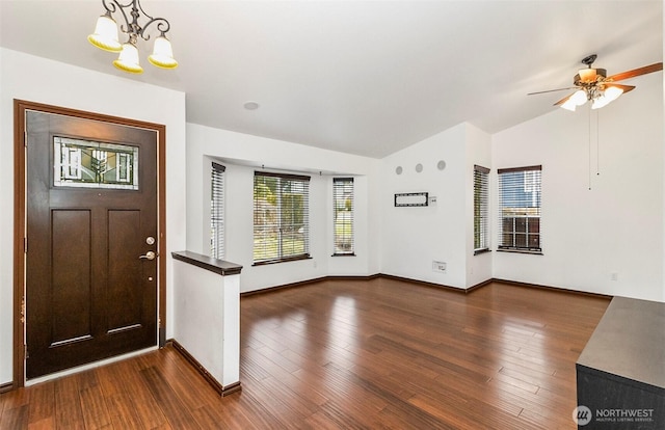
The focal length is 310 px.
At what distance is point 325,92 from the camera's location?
365 cm

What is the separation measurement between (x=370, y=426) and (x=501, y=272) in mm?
5124

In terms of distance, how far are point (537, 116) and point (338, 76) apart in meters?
4.23

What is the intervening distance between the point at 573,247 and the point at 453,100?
3.37 meters

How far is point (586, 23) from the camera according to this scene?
3.02 m

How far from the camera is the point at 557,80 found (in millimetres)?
4145

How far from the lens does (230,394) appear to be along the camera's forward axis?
234 centimetres

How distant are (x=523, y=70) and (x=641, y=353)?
3.72 meters

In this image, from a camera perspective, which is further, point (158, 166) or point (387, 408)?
point (158, 166)

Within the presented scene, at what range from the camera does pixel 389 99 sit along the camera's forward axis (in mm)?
4039

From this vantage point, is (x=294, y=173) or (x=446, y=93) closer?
(x=446, y=93)

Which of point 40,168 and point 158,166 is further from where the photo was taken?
point 158,166

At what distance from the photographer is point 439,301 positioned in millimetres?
4773

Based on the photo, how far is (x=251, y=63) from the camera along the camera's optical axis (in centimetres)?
295

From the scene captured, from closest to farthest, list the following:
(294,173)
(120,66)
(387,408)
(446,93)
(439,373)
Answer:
(120,66) < (387,408) < (439,373) < (446,93) < (294,173)

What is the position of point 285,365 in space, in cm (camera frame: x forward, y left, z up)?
(279, 42, -135)

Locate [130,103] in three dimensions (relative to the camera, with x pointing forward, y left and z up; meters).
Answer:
(2.95, 1.92, 1.06)

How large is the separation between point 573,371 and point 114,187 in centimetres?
437

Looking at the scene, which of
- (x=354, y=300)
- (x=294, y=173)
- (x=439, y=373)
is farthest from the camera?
(x=294, y=173)

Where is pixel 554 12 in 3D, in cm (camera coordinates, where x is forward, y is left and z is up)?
(281, -200, 182)

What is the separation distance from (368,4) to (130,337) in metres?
3.57

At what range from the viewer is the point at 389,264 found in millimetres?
6473

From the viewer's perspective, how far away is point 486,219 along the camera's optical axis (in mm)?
6082
